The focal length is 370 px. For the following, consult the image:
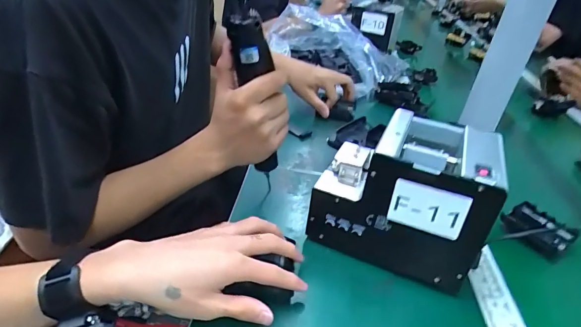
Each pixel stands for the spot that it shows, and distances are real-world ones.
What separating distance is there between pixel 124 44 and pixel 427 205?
348 mm

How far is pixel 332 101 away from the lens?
741 millimetres

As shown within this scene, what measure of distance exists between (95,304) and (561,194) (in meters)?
0.792

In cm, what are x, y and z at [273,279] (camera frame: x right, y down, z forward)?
(-1.6, 11.0, 35.2)

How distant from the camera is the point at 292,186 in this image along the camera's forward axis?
1.768 ft

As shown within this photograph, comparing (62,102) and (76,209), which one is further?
(76,209)

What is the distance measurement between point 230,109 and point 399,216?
214 mm

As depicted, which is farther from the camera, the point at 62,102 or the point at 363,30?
the point at 363,30

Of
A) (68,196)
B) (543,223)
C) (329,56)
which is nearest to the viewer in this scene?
(68,196)

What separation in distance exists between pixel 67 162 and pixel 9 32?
0.126 meters

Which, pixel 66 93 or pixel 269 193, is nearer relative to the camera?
pixel 66 93

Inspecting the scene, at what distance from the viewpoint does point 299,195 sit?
52.1 cm

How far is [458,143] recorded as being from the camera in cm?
43.3

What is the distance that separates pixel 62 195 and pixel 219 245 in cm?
17.7

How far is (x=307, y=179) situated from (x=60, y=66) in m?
0.341

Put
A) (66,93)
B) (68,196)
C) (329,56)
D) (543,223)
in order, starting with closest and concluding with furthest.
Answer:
(66,93) < (68,196) < (543,223) < (329,56)

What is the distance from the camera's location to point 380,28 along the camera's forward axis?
103.2 cm

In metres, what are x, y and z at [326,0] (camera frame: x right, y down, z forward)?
(0.113, -0.506, 1.143)

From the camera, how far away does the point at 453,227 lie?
1.195 feet

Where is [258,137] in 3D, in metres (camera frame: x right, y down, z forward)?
(-0.037, -0.030, 0.419)

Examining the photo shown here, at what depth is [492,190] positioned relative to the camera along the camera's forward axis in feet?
1.089

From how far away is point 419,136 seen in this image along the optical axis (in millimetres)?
447

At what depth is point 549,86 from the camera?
3.053 feet
